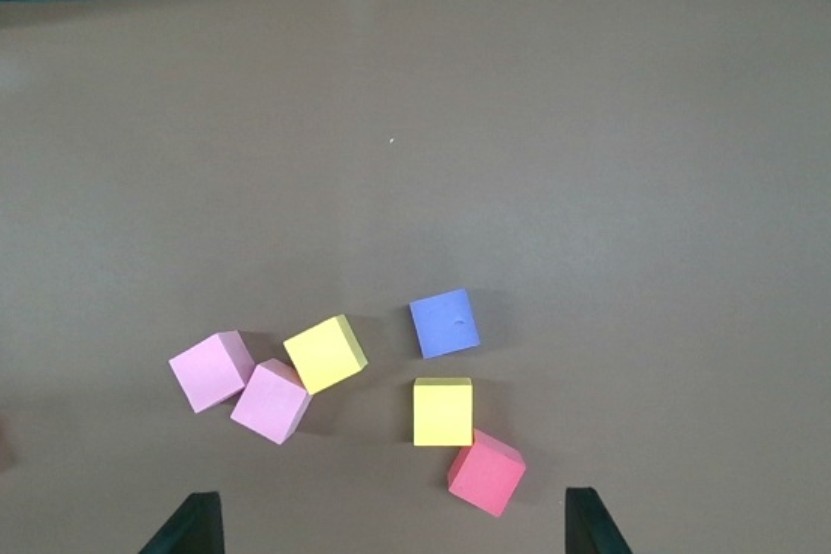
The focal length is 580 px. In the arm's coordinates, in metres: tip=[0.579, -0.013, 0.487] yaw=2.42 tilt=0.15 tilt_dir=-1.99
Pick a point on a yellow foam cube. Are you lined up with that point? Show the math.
Yellow foam cube: at (327, 354)
Going straight down, the gripper lands at: (437, 357)
Error right in the image ≈ -0.114 m
Error up in the image ≈ 0.005 m
Image right, in the arm's axes = (cos(yaw), sin(yaw)) = (cos(2.42), sin(2.42)) = (-0.751, 0.661)
Image up, in the arm's axes = (-sin(yaw), cos(yaw)) = (-0.661, -0.751)
Move = error right × image right + error up × image up = -0.114 × (-0.751, 0.661) + 0.005 × (-0.661, -0.751) = (0.082, -0.079) m
Goal = tip + move = (0.579, -0.013) + (0.082, -0.079) = (0.661, -0.092) m
Distance to move = √(0.082² + (-0.079)²) = 0.114 m
Lined up (within 0.02 m)? 0.114 ≥ 0.02, so no
